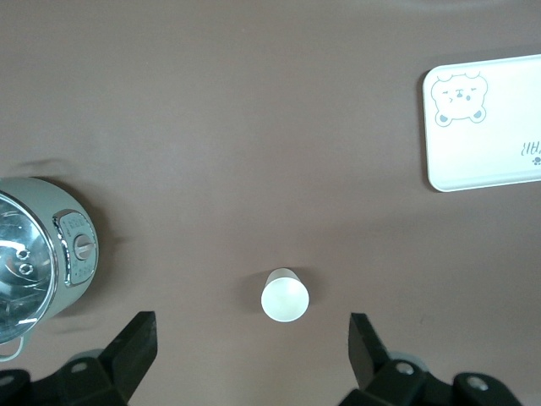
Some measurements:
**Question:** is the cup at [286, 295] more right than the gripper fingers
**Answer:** Yes

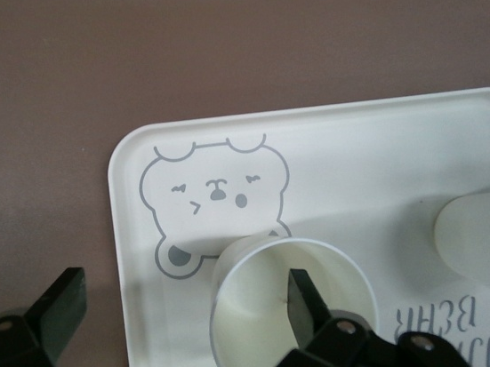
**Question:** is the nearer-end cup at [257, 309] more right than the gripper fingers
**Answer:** Yes

